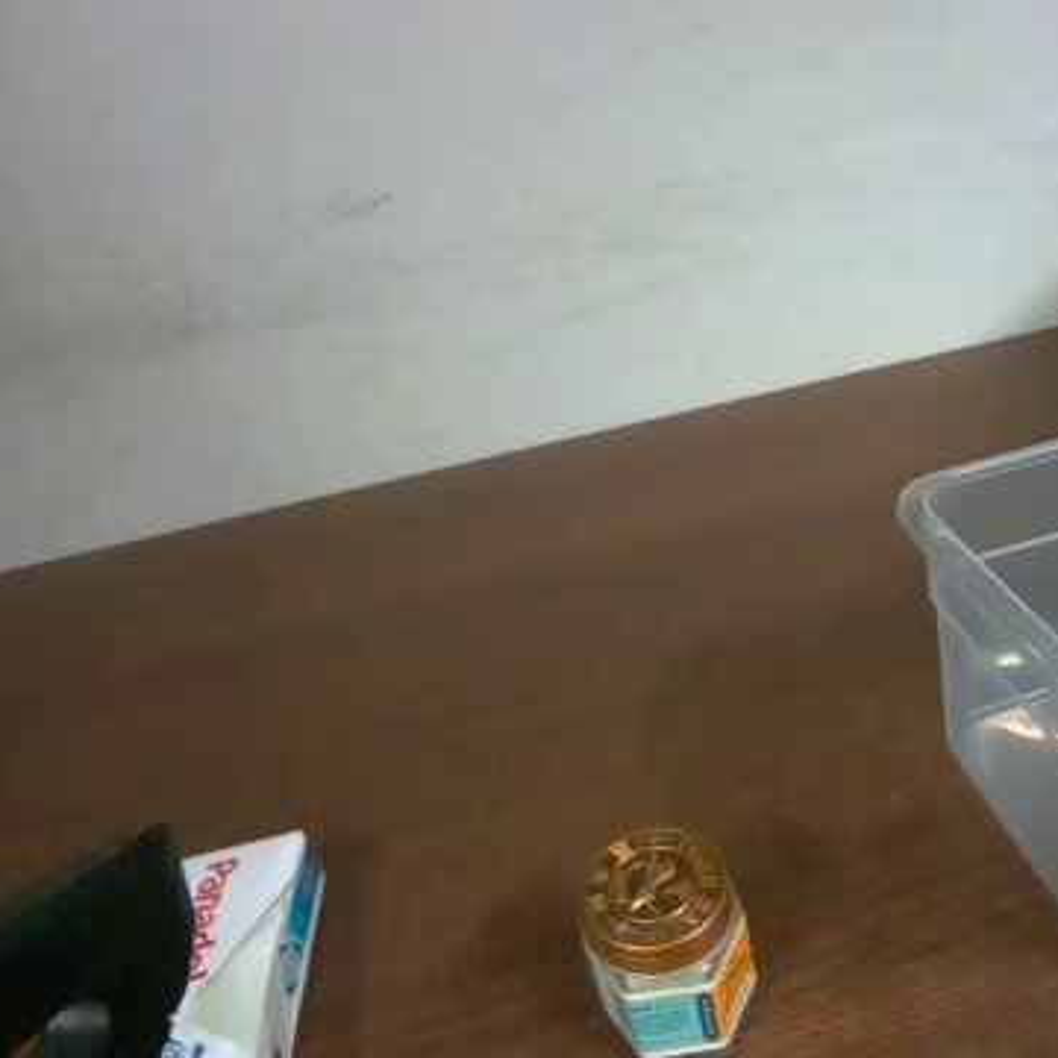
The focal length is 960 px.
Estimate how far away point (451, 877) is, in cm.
32.4
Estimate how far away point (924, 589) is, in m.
0.422
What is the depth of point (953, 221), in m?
0.615
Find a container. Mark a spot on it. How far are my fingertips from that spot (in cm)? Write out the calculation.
Where the fingertips would meet: at (650, 869), depth ≈ 9.5 cm
Container: at (665, 915), depth ≈ 23.6 cm
Ahead = object depth − fingertip depth = 23.6 − 9.5 = 14.1 cm
Right of the fingertips ≈ 0.2 cm
Down from the fingertips ≈ 6.1 cm
Total distance = √(ahead² + right² + down²) = √(14.1² + 0.2² + 6.1²) = 15.4 cm
